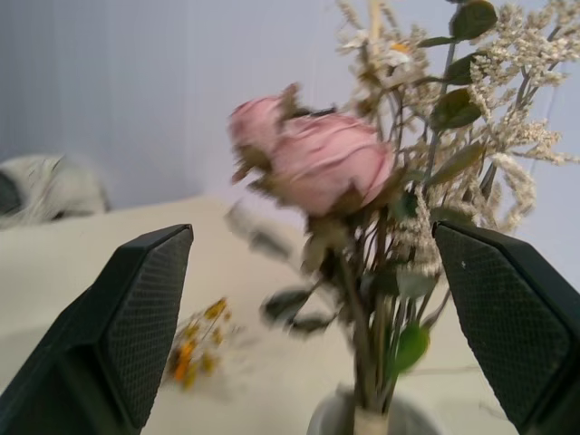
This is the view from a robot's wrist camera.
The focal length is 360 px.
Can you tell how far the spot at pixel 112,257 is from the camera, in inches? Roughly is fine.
3
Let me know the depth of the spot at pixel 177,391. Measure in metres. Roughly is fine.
0.35
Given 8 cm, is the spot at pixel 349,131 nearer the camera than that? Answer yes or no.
No.
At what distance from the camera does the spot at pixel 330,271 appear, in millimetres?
165
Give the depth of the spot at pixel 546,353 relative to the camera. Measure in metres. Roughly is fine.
0.06
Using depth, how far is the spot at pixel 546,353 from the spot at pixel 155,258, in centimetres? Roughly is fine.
8
